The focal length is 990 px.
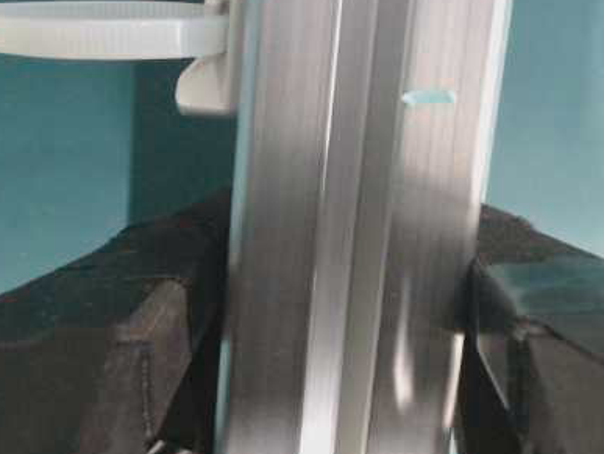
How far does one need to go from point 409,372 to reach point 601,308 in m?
0.034

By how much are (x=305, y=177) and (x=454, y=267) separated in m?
0.020

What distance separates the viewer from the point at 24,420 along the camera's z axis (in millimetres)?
69

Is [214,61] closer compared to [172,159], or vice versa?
[214,61]

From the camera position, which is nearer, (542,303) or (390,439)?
(542,303)

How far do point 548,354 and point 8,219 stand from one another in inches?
4.06

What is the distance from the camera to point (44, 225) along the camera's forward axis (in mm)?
158

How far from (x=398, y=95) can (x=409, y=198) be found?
0.039ft

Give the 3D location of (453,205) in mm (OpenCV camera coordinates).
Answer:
(17, -2, 112)

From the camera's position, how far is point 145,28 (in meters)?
0.116

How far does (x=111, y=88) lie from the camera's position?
0.150m

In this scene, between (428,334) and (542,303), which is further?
(428,334)

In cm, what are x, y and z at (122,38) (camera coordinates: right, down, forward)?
(-2.1, -2.2, 11.7)

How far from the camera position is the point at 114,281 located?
98 millimetres

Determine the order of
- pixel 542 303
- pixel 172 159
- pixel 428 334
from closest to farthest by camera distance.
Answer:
pixel 542 303
pixel 428 334
pixel 172 159

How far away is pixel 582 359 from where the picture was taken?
0.077 m

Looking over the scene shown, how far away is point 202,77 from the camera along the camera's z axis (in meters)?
0.121

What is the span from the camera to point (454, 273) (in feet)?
0.375

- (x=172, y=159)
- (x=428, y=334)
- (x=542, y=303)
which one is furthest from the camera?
(x=172, y=159)

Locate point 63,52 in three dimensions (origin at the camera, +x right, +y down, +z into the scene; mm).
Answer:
(-29, -21, 119)

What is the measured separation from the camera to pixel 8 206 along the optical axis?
0.157 meters
